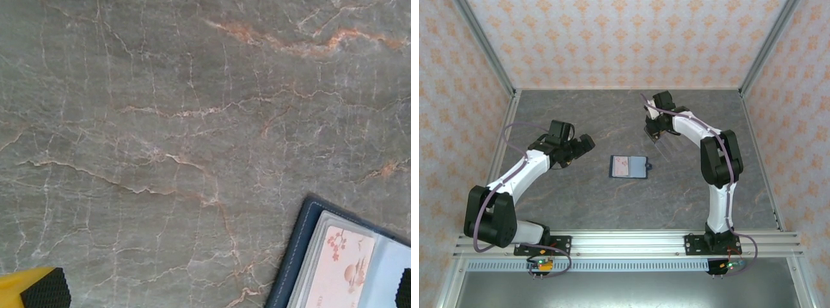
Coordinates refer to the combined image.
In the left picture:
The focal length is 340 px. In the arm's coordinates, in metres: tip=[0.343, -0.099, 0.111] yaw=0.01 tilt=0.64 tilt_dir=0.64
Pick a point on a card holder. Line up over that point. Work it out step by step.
Card holder: at (284, 291)
Spot straight below the gripper: (137, 210)
Offset right in the picture ≈ 0.093 m
Offset up in the picture ≈ -0.068 m
Picture right, in the arm's axes = (cos(yaw), sin(yaw)) = (cos(0.01), sin(0.01)) = (1.000, 0.010)
Picture up, in the arm's axes = (-sin(yaw), cos(yaw)) = (-0.010, 1.000)
Move = offset right * picture right + offset up * picture up = 0.093 * (1.000, 0.010) + (-0.068) * (-0.010, 1.000) = (0.094, -0.067) m
Goal = tip + move = (0.343, -0.099) + (0.094, -0.067) = (0.437, -0.166) m
Length of the move = sqrt(0.094^2 + (-0.067)^2) = 0.115 m
Lined up before the move (within 0.02 m)? 0.115 >= 0.02, so no
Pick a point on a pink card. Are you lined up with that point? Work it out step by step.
Pink card: at (335, 297)
Spot straight below the gripper: (137, 210)
Offset right in the picture ≈ 0.134 m
Offset up in the picture ≈ -0.079 m
Picture right, in the arm's axes = (cos(yaw), sin(yaw)) = (cos(0.01), sin(0.01)) = (1.000, 0.010)
Picture up, in the arm's axes = (-sin(yaw), cos(yaw)) = (-0.010, 1.000)
Move = offset right * picture right + offset up * picture up = 0.134 * (1.000, 0.010) + (-0.079) * (-0.010, 1.000) = (0.135, -0.078) m
Goal = tip + move = (0.343, -0.099) + (0.135, -0.078) = (0.478, -0.177) m
Length of the move = sqrt(0.135^2 + (-0.078)^2) = 0.156 m
Lined up (within 0.02 m)? 0.156 >= 0.02, so no
